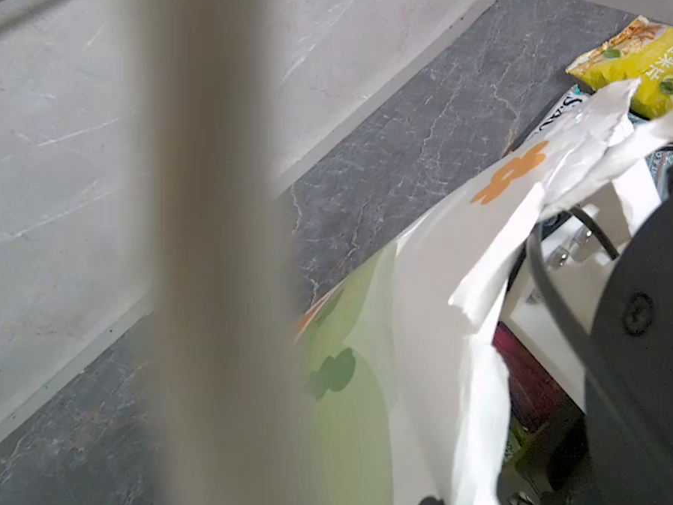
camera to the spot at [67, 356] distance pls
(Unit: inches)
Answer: 19.2 in
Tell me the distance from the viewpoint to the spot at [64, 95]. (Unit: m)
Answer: 0.413 m
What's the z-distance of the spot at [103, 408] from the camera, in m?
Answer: 0.445 m
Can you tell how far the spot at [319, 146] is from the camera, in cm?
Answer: 56.1 cm
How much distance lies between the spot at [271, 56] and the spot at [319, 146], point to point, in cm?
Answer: 10.0 cm
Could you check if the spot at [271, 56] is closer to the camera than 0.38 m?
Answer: No
